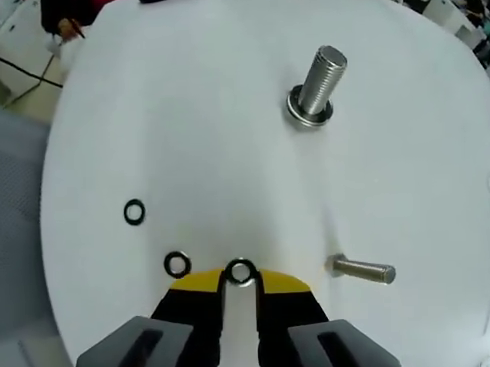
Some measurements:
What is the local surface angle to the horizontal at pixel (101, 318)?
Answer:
Approximately 0 deg.
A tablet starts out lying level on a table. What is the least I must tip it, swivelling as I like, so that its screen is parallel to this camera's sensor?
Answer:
Approximately 15 deg.
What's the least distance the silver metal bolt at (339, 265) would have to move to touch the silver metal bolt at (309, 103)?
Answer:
Approximately 89 millimetres.
